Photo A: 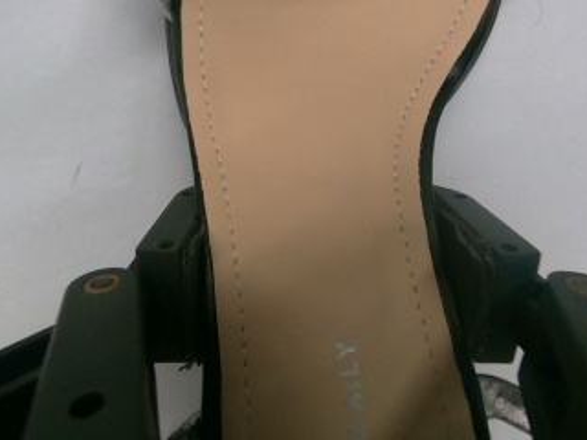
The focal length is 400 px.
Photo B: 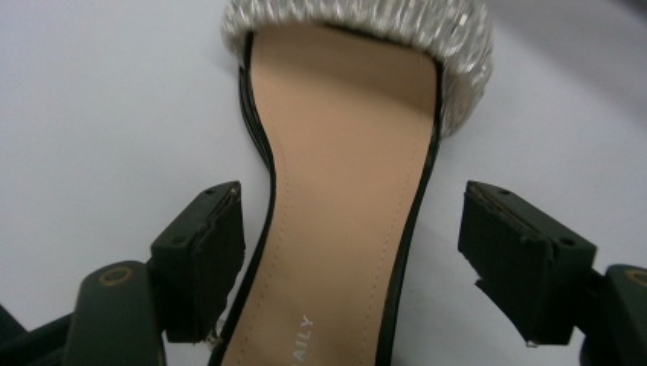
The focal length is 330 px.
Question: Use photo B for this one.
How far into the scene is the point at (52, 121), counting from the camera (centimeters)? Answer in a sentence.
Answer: The image puts the point at (52, 121) at a depth of 15.3 centimetres.

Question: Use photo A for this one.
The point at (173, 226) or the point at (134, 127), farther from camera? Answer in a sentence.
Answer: Between the point at (173, 226) and the point at (134, 127), the greater distance from the camera belongs to the point at (134, 127).

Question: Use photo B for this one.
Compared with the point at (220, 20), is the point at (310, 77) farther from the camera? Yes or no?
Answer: no

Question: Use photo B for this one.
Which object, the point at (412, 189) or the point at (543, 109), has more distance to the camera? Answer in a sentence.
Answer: Between the point at (412, 189) and the point at (543, 109), the one lying at greater depth is the point at (543, 109).

